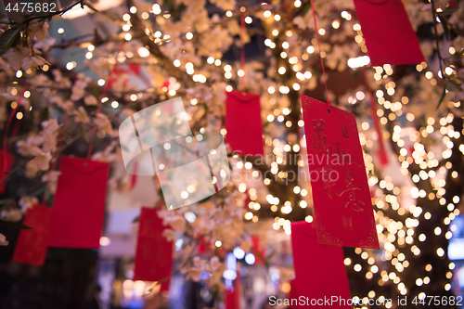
Before I go further, how long is the hanging red card @ [338, 176]?
A: 15.1 centimeters B: 5.3 centimeters C: 9.0 centimeters D: 3.2 centimeters

A: 15.1 centimeters

how long is the hanging string @ [99, 102]
A: 37.9 centimeters B: 17.9 centimeters

B: 17.9 centimeters

How far away does the hanging red card @ [338, 176] sit from the point where this was shot?
A: 18.6 centimeters B: 70.3 centimeters C: 36.1 centimeters D: 9.5 centimeters

C: 36.1 centimeters

please estimate depth for the hanging string @ [99, 102]
A: 30.7 centimeters B: 51.4 centimeters

B: 51.4 centimeters

